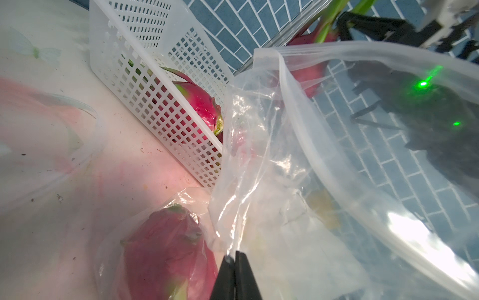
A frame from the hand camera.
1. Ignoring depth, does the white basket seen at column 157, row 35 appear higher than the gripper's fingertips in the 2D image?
yes
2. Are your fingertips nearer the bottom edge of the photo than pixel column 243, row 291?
no
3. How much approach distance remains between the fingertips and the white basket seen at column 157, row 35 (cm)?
around 34.6cm
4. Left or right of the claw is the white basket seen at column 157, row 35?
left
